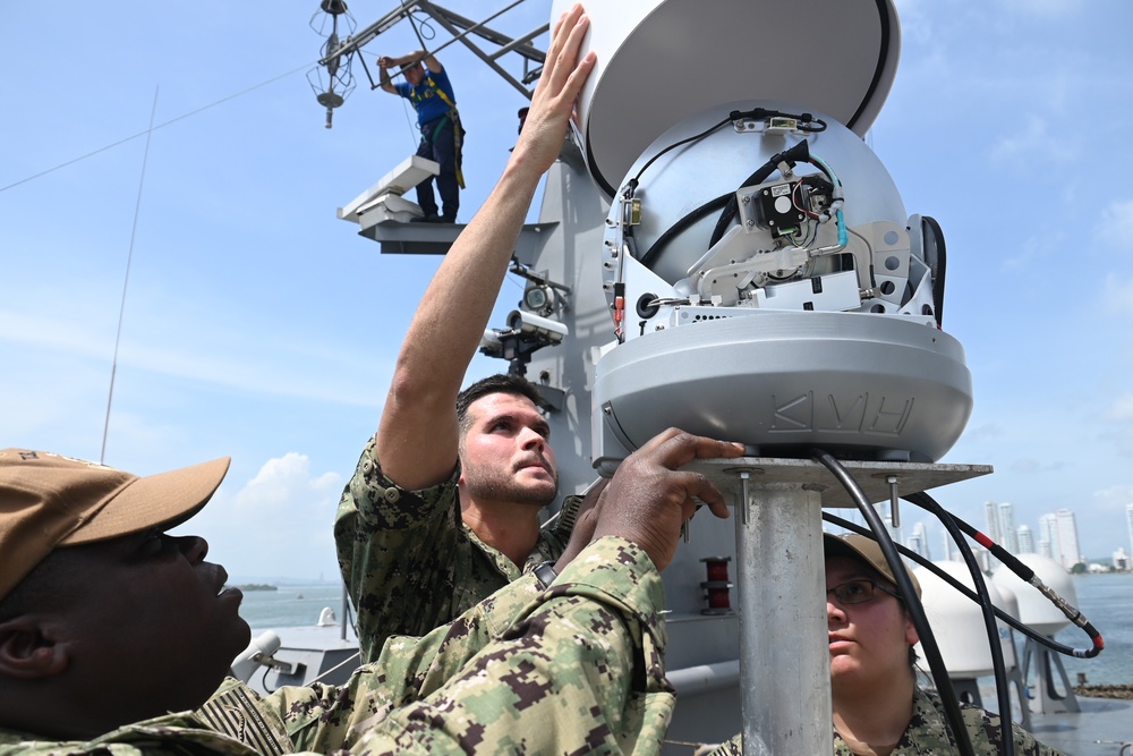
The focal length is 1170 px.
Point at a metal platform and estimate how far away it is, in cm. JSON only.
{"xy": [828, 482], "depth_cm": 137.3}
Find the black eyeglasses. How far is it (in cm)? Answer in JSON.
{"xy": [859, 592], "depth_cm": 194.0}
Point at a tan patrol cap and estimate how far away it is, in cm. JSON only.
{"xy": [863, 554], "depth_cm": 193.1}
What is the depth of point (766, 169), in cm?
142.8
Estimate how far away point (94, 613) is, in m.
1.213
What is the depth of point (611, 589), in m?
1.199
